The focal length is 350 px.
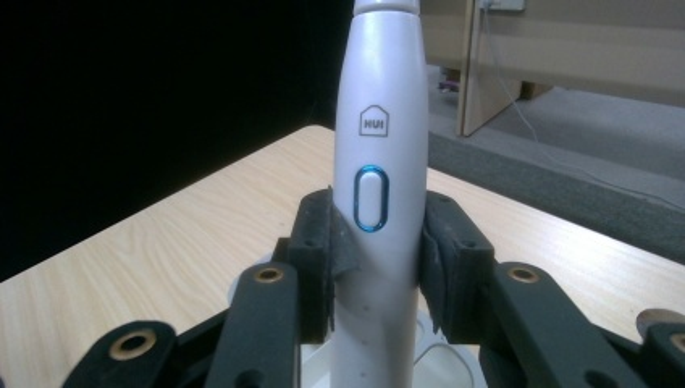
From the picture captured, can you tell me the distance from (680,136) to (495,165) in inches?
32.93

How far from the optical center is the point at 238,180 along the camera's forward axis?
20.69 inches

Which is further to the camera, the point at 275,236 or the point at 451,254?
the point at 275,236

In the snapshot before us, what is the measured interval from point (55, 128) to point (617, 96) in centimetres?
168.3

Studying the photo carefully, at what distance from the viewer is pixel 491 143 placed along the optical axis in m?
1.725

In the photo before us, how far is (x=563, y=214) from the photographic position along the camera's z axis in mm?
1320

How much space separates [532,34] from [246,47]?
1.099 metres

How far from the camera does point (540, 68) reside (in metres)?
1.398

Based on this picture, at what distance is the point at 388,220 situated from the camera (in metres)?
0.085

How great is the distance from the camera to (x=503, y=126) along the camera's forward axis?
1.825 meters

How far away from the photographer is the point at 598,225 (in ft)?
4.111

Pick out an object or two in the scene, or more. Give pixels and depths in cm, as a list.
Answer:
- toothbrush [383, 201]: 8.4 cm

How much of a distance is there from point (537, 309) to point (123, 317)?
1.316ft

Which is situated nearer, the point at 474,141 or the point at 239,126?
the point at 239,126

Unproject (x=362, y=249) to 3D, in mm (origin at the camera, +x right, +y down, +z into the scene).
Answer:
(5, 14, 87)

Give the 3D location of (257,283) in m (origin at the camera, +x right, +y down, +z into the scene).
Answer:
(-0.016, 0.017, 0.066)

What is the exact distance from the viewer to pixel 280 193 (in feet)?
1.598

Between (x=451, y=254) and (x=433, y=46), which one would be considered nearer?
(x=451, y=254)
